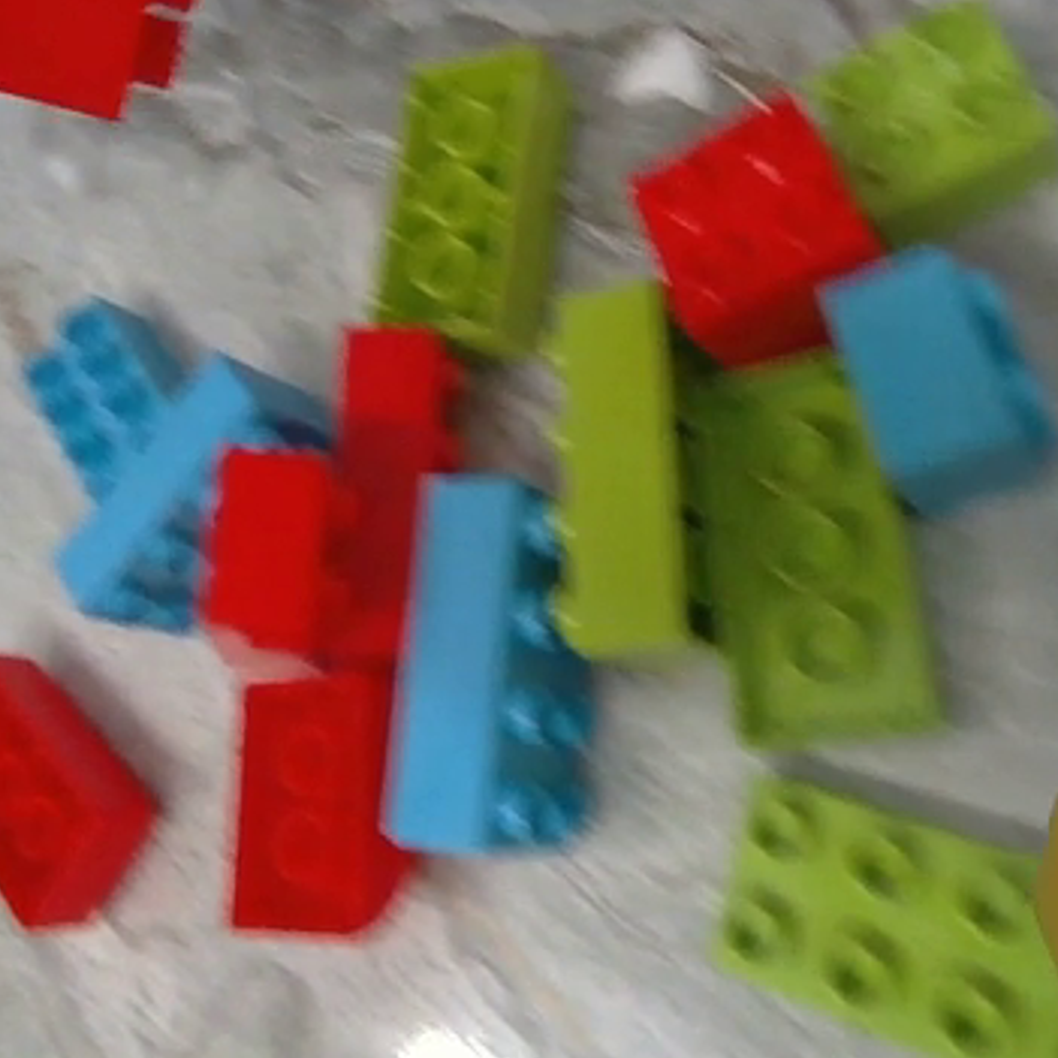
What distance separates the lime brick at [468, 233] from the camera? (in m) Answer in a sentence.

The distance from the camera to the lime brick at [468, 233] is 0.245 m.

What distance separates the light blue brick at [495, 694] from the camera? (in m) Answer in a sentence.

The distance from the camera to the light blue brick at [495, 694] is 0.197 m.

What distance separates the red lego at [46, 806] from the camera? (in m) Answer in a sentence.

The distance from the camera to the red lego at [46, 806] is 0.261 m.

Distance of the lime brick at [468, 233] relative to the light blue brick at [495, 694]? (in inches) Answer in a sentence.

The Euclidean distance from the light blue brick at [495, 694] to the lime brick at [468, 233] measures 3.8 in.

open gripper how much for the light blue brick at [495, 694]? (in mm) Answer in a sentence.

The true width of the light blue brick at [495, 694] is 34 mm.

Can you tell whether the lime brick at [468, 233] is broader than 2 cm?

yep

